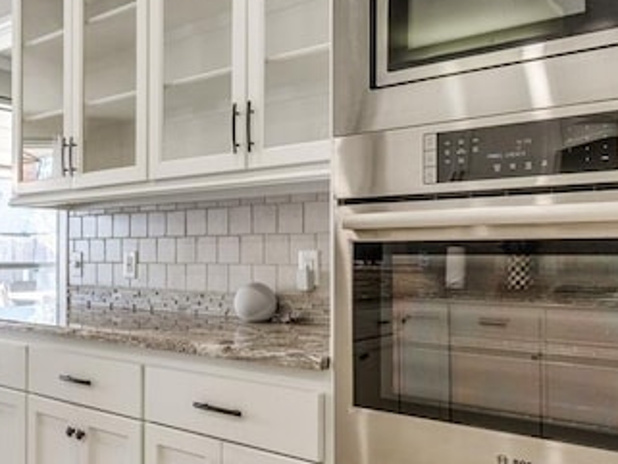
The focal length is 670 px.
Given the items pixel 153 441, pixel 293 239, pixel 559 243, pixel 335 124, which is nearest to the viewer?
pixel 559 243

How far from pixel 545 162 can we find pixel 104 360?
1.29m

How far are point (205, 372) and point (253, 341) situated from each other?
154mm

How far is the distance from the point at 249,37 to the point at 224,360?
37.2 inches

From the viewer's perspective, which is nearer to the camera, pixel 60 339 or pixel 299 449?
pixel 299 449

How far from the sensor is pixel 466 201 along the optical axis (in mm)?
1353

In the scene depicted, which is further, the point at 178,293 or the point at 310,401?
the point at 178,293

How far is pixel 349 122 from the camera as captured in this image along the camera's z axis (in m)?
1.49

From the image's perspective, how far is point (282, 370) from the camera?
159cm

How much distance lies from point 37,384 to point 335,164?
4.18 ft

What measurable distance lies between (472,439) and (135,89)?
5.18 feet

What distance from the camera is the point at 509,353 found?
1332 millimetres

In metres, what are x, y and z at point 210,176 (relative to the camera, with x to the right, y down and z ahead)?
(-0.31, -0.17, 2.07)

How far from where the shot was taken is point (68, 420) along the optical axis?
199 centimetres

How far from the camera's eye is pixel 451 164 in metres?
1.37

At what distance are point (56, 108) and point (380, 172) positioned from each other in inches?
63.0

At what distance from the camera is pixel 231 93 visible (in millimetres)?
2034

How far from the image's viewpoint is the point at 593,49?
49.6 inches

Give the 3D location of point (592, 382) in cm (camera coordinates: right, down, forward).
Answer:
(48, 26, 126)

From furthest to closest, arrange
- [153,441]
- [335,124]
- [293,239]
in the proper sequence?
1. [293,239]
2. [153,441]
3. [335,124]

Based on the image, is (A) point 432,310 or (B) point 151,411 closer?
(A) point 432,310

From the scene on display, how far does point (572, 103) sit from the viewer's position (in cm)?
127

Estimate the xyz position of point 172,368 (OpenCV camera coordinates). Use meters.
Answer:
(-0.37, 0.37, 1.78)
